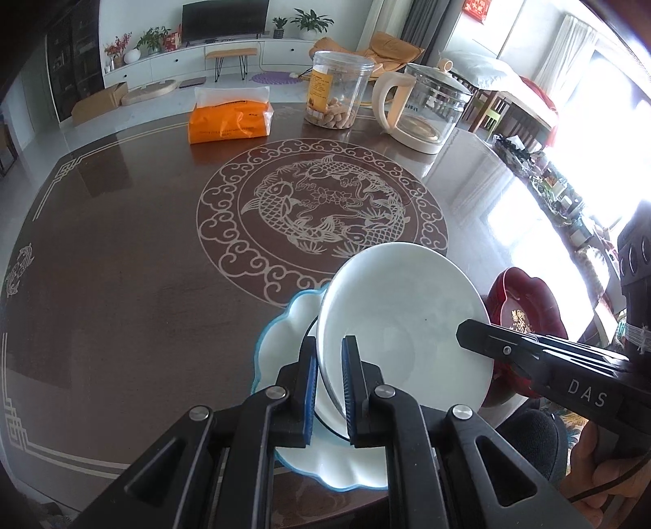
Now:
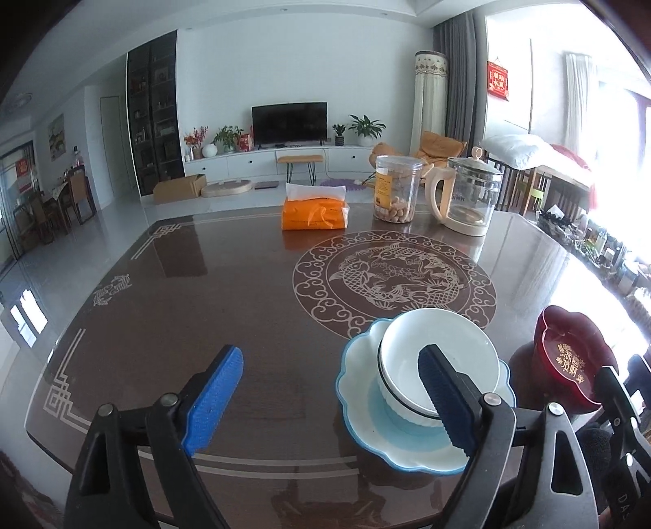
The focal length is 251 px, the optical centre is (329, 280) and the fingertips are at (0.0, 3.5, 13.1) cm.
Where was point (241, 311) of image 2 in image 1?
[138, 274]
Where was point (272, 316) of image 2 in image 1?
[172, 276]
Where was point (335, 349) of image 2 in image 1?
[248, 322]
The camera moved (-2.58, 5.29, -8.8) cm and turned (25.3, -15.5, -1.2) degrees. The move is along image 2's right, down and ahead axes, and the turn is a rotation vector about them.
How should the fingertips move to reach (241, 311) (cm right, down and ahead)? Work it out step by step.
Same point in image 1: (138, 274)
Lens distortion: too large to triangulate
Depth ≈ 35.0 cm
Right of the camera ≈ -12.9 cm
Down from the camera ≈ 4.7 cm
From the fingertips = (right, down, depth) - fingertips = (-12.9, 4.7, 35.0) - (0.0, 3.5, 13.1) = (-12.9, 1.2, 21.9) cm
Between the fingers? no
